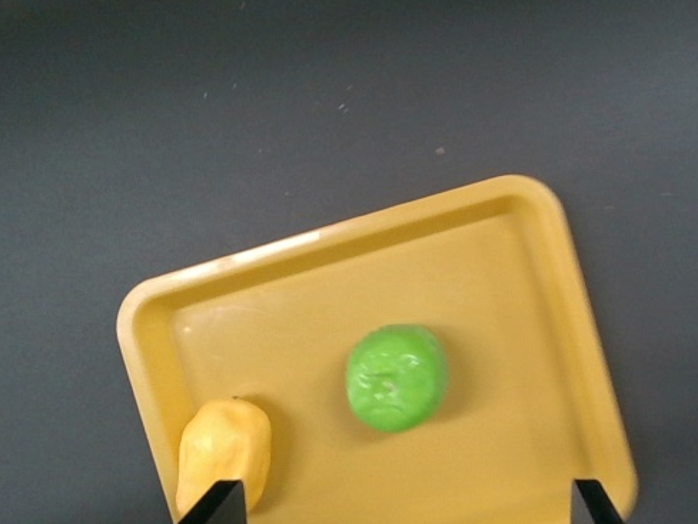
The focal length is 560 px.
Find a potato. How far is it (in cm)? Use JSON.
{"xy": [226, 454], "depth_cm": 36.1}
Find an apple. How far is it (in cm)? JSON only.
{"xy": [398, 377], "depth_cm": 36.8}
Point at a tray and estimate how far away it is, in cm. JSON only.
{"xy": [531, 447], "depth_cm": 42.0}
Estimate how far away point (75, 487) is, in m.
0.43
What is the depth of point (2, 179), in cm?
42.1
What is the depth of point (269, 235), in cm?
41.9
